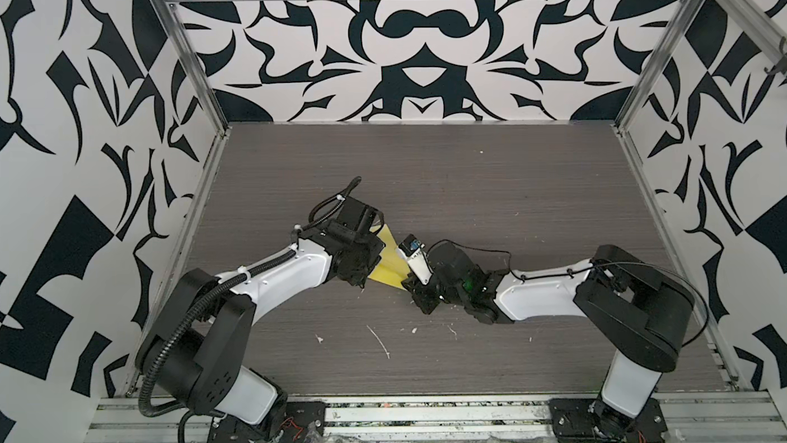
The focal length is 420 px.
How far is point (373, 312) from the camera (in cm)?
89.6
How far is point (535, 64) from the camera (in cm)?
114.7
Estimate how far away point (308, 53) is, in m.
1.10
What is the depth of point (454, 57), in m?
1.12
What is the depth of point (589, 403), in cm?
77.1
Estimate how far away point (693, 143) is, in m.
1.00
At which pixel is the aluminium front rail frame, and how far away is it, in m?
(745, 423), 0.776 m
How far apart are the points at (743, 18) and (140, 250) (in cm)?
130.5
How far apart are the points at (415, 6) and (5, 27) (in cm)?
74.2
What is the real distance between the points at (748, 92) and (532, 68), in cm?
47.9
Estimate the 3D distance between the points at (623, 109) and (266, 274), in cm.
113.6
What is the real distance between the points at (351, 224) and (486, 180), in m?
0.51
